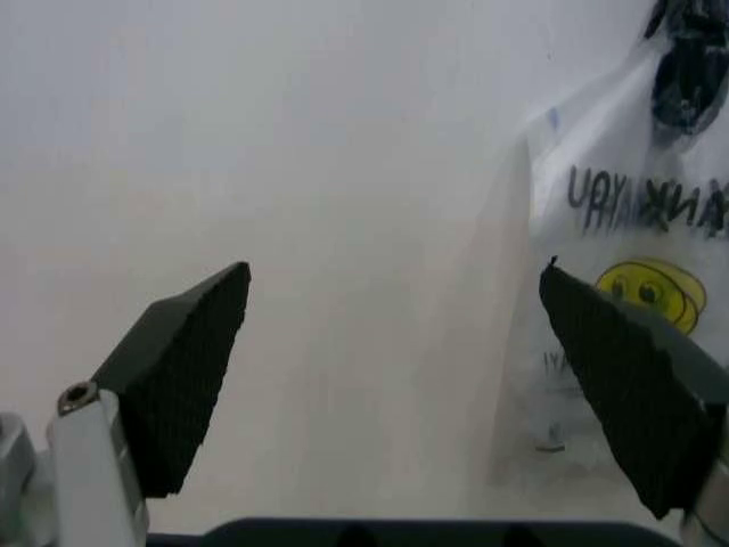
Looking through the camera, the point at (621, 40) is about 0.379 m away.
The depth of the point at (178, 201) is 0.412 m.
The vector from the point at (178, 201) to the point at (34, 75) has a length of 0.166 m.
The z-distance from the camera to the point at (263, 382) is 0.466 m.
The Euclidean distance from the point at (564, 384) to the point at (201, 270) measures 0.421 m.
